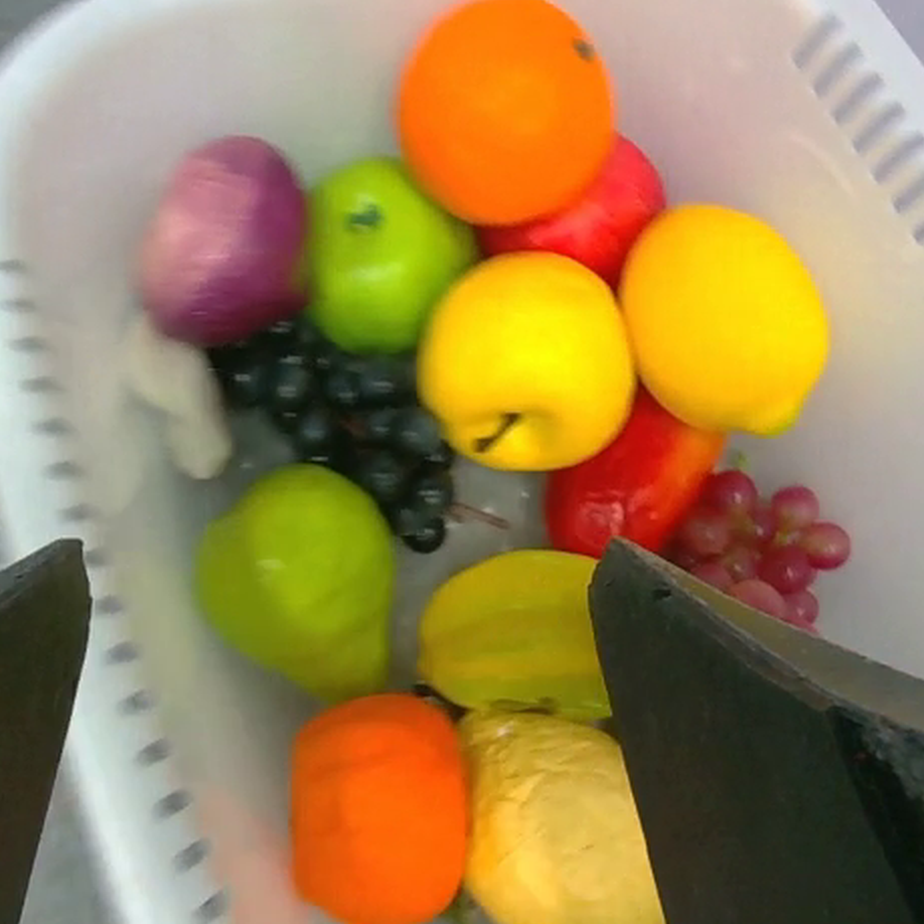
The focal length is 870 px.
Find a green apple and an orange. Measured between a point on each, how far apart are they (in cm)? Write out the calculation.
Green apple: pixel (391, 248), depth ≈ 31.8 cm
Orange: pixel (504, 111), depth ≈ 28.3 cm
Gap in the image plane ≈ 5.0 cm
Depth gap = 31.8 - 28.3 = 3.5 cm
Total distance = √(gap in the image plane² + depth gap²) = √(5.0² + 3.5²) = 6.1 cm
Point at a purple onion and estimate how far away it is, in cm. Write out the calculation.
Location: (224, 238)
Edges: (222, 137), (222, 343)
Apparent span = 343 - 137 = 206 px
Actual span ≈ 6.7 cm
Depth = focal length × actual span / apparent span = 870 × 6.7 / 206 = 28.3 cm
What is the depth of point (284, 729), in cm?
33.1
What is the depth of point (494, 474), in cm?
34.8
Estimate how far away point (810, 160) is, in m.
0.290
